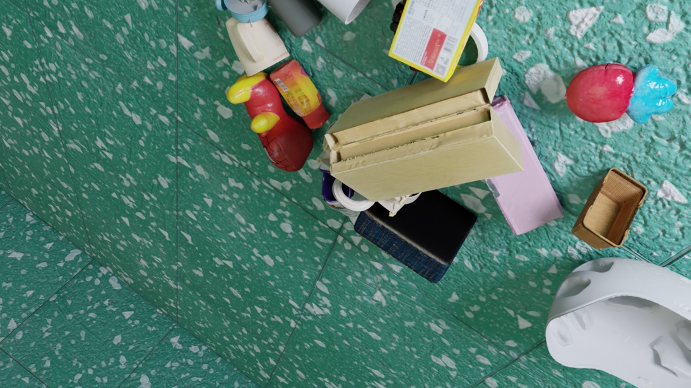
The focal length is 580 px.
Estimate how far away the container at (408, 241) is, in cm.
107.4
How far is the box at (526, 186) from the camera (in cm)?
93.6
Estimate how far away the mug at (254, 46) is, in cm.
102.5
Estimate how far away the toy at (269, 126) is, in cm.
113.9
